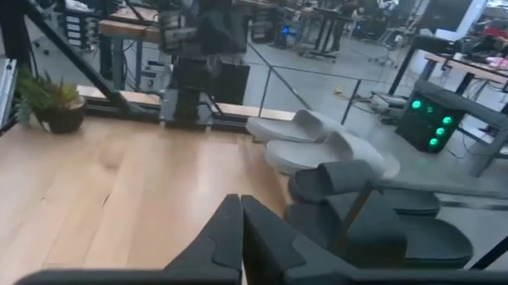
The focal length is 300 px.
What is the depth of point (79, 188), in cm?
46.4
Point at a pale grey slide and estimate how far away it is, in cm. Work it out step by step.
Location: (311, 126)
Endpoints: (246, 127), (341, 125)
Apparent size = √((341 - 246)² + (127 - 125)²) = 95 px
Actual size ≈ 19.7 cm
Distance = focal length · actual size / apparent size = 300 · 19.7 / 95 = 62.2 cm
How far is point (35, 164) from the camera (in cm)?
49.4
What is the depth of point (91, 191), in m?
0.462
